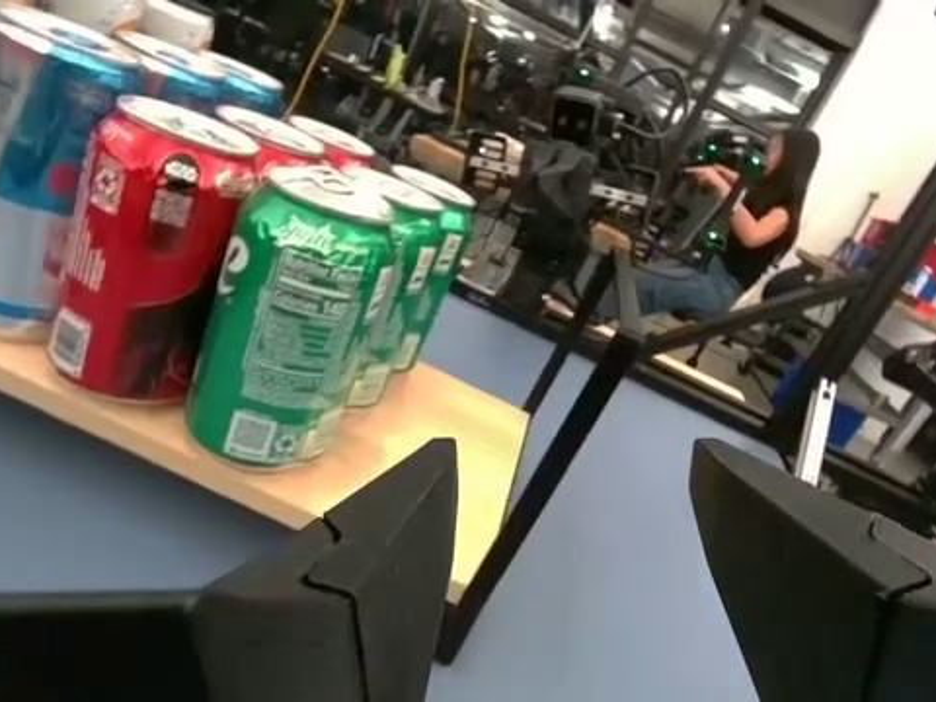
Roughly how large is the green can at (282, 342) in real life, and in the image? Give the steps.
Actual span: about 13.3 cm
Endpoints: (243, 462), (339, 173)
Apparent span = sqrt((339 - 243)^2 + (462 - 173)^2) = 305 px
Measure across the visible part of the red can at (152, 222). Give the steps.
Actual span: about 13.0 cm
Endpoints: (98, 393), (189, 111)
Apparent span = sqrt((189 - 98)^2 + (393 - 111)^2) = 296 px
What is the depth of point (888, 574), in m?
0.061
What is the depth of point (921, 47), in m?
4.334
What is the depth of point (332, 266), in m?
0.244
